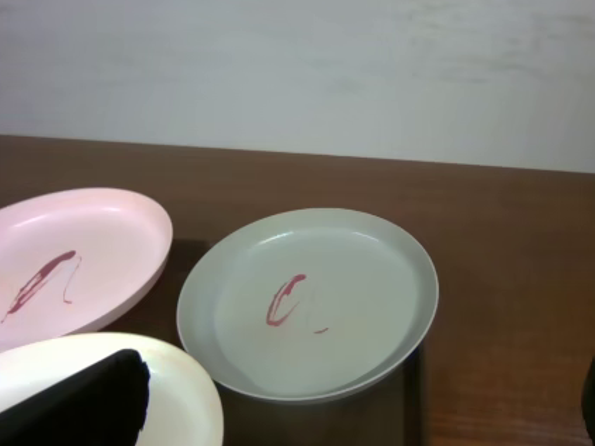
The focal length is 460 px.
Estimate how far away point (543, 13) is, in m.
0.532
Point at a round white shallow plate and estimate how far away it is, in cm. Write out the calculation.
Position in the image: (308, 296)
Edge pixels: (179, 306), (435, 306)
Span in the image = 435 - 179 = 256 px
Real span ≈ 18.1 cm
Depth = focal length · real span / span in the image = 460 · 18.1 / 256 = 32.5 cm
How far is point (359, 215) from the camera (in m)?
0.406
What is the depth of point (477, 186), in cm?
56.6
